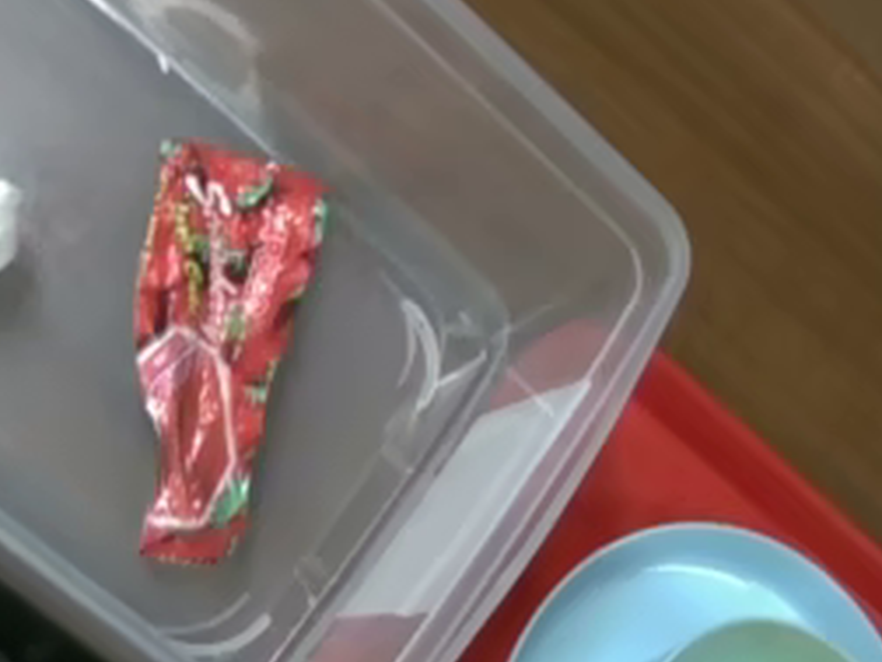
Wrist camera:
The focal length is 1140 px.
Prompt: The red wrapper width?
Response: Around 0.043 m

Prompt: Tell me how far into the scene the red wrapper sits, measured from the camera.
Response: Around 0.362 m

